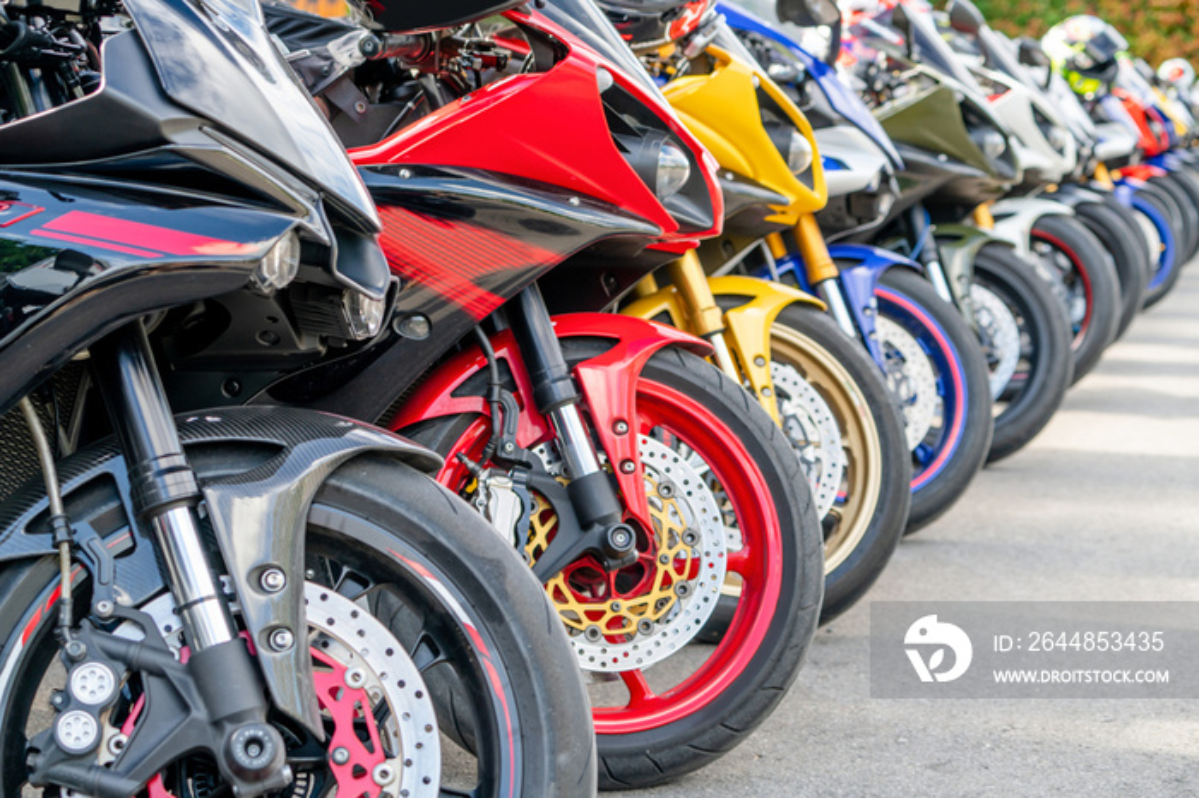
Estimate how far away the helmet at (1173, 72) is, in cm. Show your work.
Endpoints: (1159, 65), (1194, 82)
Real size ≈ 35.4 cm
Size in the image = √((1194 - 1159)² + (82 - 65)²) = 39 px
Focal length ≈ 1520 px
Distance = focal length · real size / size in the image = 1520 · 35.4 / 39 = 1379.7 cm
